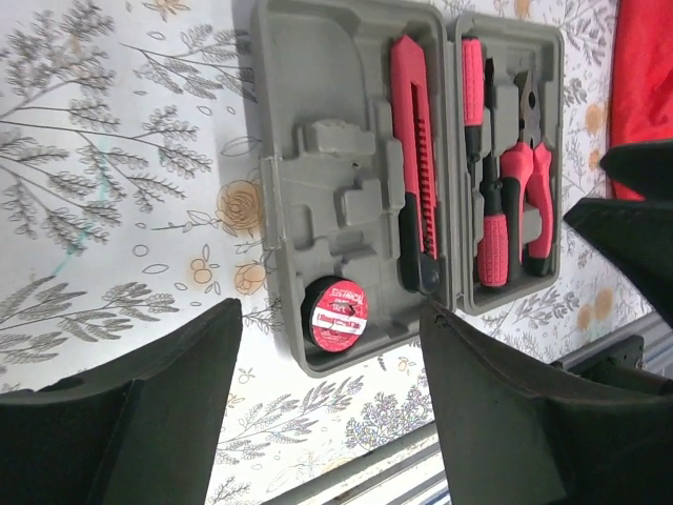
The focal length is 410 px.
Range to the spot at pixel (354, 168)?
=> 23.7 cm.
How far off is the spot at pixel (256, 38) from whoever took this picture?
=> 19.4 cm.
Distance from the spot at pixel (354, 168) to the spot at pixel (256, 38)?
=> 8.4 cm.
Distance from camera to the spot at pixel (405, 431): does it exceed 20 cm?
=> Yes.
